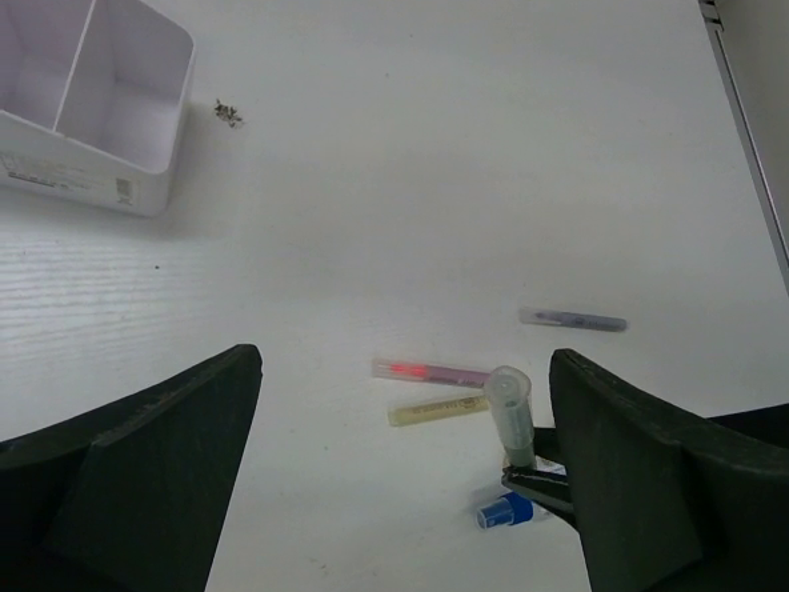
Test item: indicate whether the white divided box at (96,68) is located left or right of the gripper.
Left.
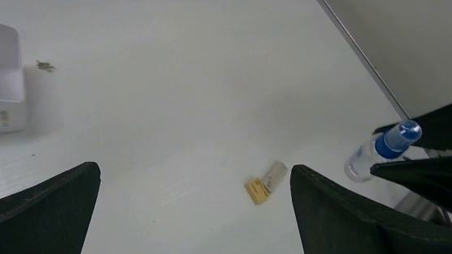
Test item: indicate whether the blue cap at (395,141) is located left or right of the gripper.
Right.
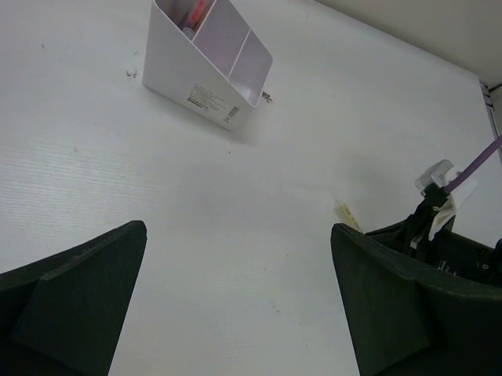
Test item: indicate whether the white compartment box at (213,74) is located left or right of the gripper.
Left.
